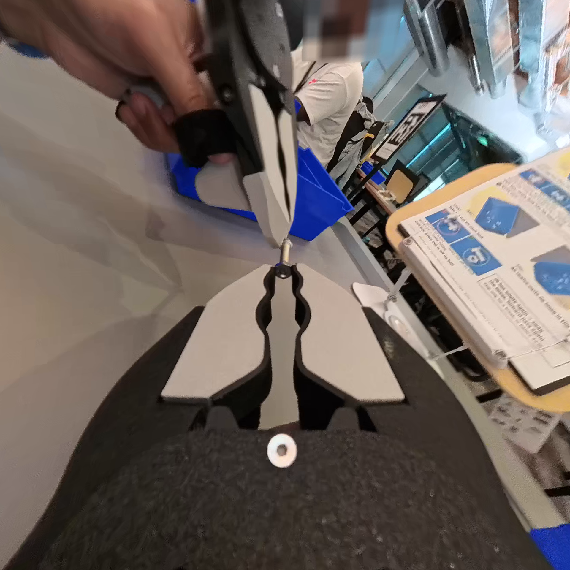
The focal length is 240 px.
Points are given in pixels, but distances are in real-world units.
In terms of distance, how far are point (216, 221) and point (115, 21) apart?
8.34 inches

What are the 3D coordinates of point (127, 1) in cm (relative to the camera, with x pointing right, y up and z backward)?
(-7.5, 13.5, -11.4)

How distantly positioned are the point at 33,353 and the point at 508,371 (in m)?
0.454

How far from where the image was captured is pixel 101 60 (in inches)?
5.66

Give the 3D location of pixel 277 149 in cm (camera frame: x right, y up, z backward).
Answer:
(-0.5, 9.1, -16.1)

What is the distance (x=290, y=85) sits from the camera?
163 mm

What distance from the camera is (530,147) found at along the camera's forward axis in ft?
12.904

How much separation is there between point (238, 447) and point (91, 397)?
0.458 ft

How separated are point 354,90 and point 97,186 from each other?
4.214 feet

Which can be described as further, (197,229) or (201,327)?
(197,229)

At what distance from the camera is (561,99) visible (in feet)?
11.138

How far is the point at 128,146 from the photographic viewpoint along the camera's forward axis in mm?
301

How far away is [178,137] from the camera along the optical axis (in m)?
0.138

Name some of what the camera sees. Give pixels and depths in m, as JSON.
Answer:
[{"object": "clipboard", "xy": [493, 277], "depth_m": 0.337}, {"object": "bolt", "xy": [286, 252], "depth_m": 0.163}, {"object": "nut", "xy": [282, 273], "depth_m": 0.140}, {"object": "person", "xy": [327, 101], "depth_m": 1.087}]

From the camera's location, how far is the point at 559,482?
2.598 metres

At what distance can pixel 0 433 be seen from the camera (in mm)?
112

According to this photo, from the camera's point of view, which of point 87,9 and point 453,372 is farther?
point 453,372

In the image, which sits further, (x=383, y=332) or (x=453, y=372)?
(x=453, y=372)
